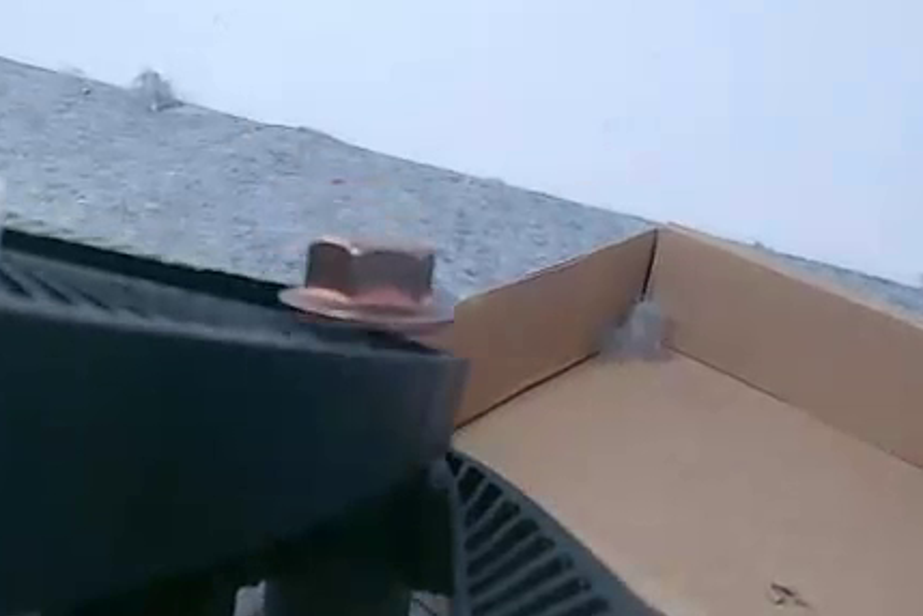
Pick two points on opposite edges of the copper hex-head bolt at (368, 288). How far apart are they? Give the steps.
Real size: about 1.1 cm
Endpoints: (365, 324), (372, 242)
Apparent size = sqrt((372 - 365)^2 + (324 - 242)^2) = 82 px
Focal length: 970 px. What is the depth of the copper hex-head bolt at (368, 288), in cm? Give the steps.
Depth = focal length * real size / apparent size = 970 * 1.1 / 82 = 13.0 cm
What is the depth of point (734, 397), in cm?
29.3
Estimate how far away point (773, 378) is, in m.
0.292
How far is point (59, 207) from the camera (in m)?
0.413
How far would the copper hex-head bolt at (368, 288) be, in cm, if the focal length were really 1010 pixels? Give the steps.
Depth = focal length * real size / apparent size = 1010 * 1.1 / 82 = 13.5 cm
